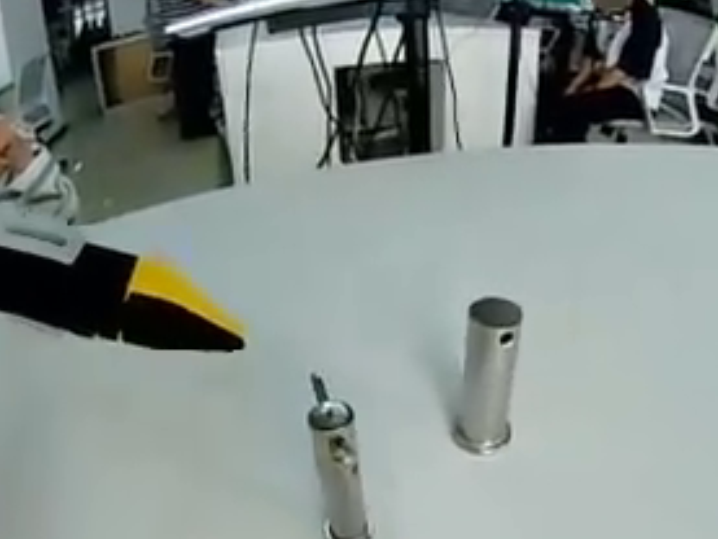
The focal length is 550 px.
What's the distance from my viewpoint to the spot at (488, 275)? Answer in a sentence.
The spot at (488, 275) sits about 334 millimeters away.
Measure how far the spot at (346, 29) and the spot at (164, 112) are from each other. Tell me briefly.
Around 2915 millimeters, point to point.
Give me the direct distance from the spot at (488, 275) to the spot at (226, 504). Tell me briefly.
approx 209 millimeters
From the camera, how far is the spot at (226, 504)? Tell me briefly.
Maybe 199 millimeters.
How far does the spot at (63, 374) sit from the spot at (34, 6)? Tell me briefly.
roughly 4147 millimeters
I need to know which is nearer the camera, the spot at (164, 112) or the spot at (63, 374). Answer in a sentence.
That's the spot at (63, 374).
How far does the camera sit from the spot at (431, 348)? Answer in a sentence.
That's 275 millimeters.
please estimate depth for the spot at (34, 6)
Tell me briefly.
Maybe 3144 millimeters.
